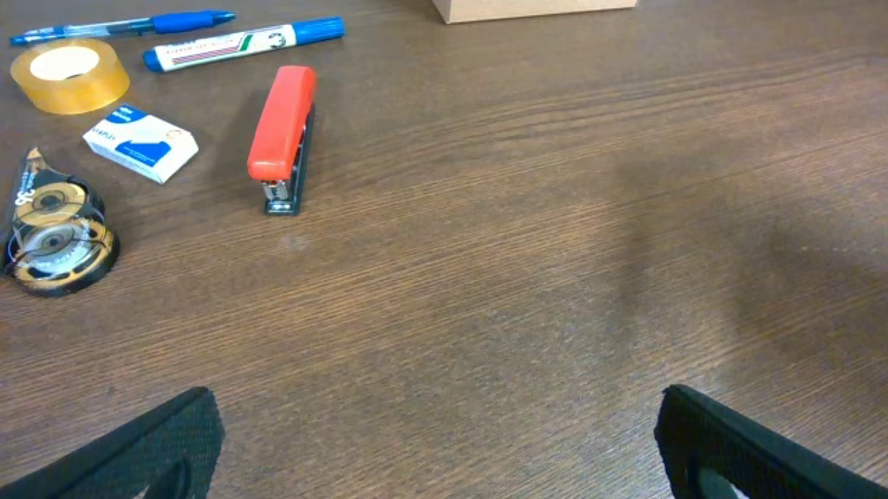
Determine how far the end effector tips are from the small blue-and-white box at (139,146). I need it in meters. 0.244m
Would the gripper still be short of the tape dispenser at (57,237) after advancing 0.071m in the direction it points? yes
tool tip to the blue marker at (244,45), in tool frame
I need it in meters. left: 0.141m, up: 0.064m, forward: 0.277m
In the wrist camera image, what side-to-side and up-down translation aligns the tool tip with the blue pen at (132,25) in meters? left: 0.225m, up: 0.077m
What's the horizontal offset of the red stapler at (282,132) from the tool tip in this view in meters? left: 0.083m
Side offset from my fingertips to the tape dispenser at (57,237) in meters? left: 0.184m
Tool frame: the red stapler at (282,132)'s up/down offset from the tool axis in meters? up: 0.025m
